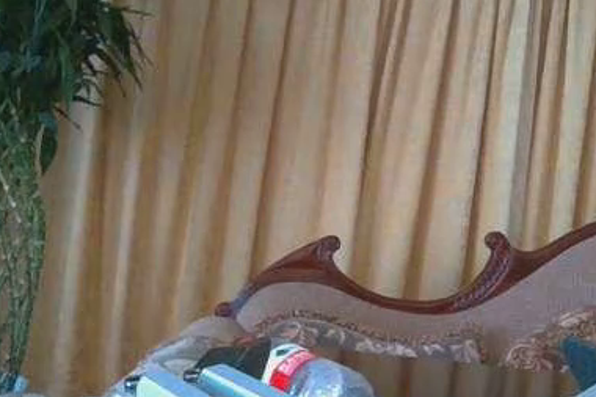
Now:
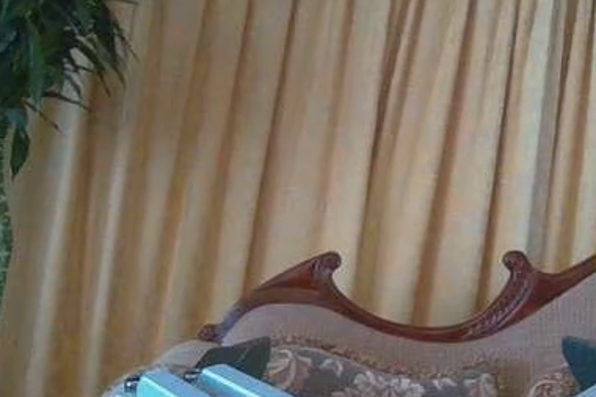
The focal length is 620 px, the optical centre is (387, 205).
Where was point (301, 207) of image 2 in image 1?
[301, 195]
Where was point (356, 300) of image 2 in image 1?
[354, 277]
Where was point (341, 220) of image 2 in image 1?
[338, 205]
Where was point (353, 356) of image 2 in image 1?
[354, 327]
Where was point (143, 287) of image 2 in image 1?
[158, 271]
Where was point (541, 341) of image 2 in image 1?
[519, 311]
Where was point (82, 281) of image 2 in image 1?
[102, 266]
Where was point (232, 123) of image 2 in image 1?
[236, 118]
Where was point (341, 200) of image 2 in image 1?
[337, 188]
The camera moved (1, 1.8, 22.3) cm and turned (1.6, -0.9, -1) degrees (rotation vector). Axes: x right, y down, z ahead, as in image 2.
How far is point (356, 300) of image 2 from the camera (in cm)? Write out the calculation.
Same point in image 1: (354, 277)
Lens distortion: small
With the camera's turn undone = (354, 277) rotated by (-1.6, 0.9, 1) degrees = (362, 294)
Parallax in x = 362 − 356 = 6 px, too small to triangulate
Depth by eye ≈ 237.8 cm
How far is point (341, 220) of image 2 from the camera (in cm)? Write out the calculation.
Same point in image 1: (338, 205)
Lens distortion: small
With the camera's turn undone = (338, 205) rotated by (-1.6, 0.9, 1) degrees = (348, 222)
Parallax in x = 348 − 341 = 7 px, too small to triangulate
Depth by eye ≈ 235.9 cm
